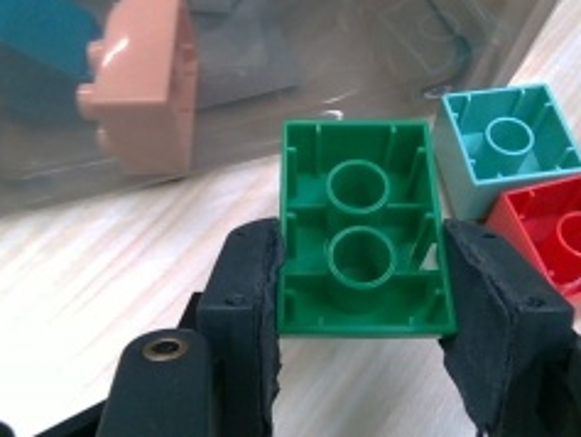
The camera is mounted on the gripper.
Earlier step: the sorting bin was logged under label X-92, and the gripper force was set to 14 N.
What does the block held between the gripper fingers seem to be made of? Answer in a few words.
Hard plastic
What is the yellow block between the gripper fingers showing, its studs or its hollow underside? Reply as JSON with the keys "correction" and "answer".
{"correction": "The block between the fingers is green, not yellow.", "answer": "its hollow underside"}
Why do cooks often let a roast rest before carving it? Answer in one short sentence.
Resting helps the meat keep more of its juices when it is cut.
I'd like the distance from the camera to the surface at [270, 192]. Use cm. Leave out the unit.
16.5
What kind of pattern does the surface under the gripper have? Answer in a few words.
Light wood grain
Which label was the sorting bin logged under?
The sorting bin was logged under label X-92.
